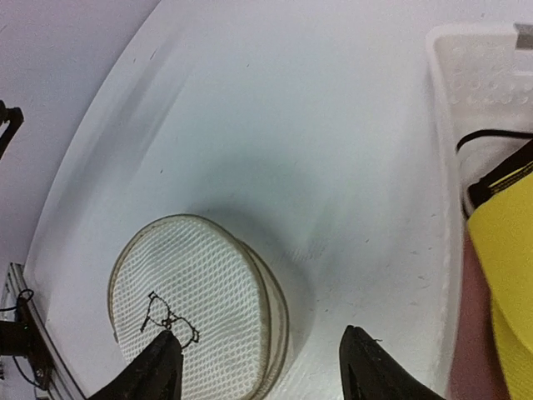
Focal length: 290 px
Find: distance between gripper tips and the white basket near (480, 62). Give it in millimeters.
approx 204 mm

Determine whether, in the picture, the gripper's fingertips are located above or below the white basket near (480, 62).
below

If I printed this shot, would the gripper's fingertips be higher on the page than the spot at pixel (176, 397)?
yes

